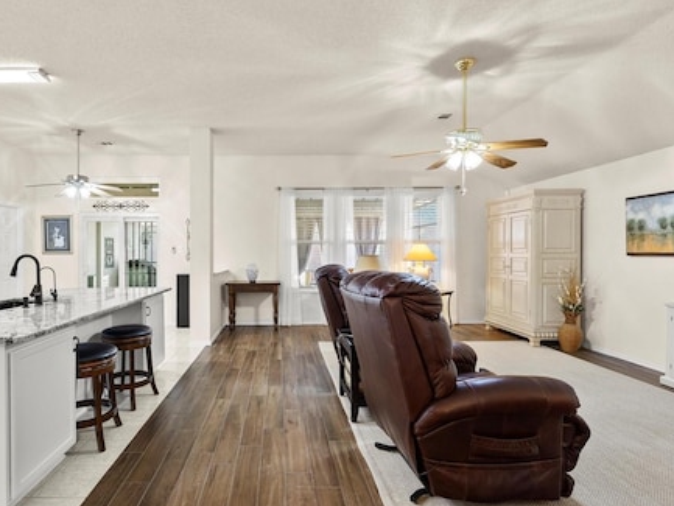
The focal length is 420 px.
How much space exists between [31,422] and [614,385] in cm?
464

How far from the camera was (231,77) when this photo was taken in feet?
12.1

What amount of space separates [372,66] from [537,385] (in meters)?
2.76

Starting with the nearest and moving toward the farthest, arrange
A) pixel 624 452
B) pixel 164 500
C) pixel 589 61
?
pixel 164 500 < pixel 624 452 < pixel 589 61

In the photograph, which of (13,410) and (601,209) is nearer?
(13,410)

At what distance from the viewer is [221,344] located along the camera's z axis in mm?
5384

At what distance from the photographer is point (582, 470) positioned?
2571mm

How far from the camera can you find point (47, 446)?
1975mm

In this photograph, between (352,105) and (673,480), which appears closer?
(673,480)

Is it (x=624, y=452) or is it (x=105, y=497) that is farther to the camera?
(x=624, y=452)

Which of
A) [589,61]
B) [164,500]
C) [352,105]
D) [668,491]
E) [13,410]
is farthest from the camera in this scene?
[352,105]

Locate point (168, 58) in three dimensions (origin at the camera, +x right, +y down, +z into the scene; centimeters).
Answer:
(-137, -157, 329)

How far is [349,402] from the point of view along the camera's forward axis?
3455 millimetres

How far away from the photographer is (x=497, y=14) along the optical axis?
2.96m

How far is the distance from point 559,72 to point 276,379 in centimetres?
377

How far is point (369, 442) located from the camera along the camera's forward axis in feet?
9.09

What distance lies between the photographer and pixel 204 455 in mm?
2473

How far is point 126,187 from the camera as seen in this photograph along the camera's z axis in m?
6.61

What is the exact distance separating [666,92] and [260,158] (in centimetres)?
495

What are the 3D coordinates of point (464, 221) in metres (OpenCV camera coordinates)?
(2.02, -0.51, 7.35)

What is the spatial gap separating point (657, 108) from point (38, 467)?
5.47m

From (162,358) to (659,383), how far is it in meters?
4.73

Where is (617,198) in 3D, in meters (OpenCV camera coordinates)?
(3.20, -0.63, 5.48)
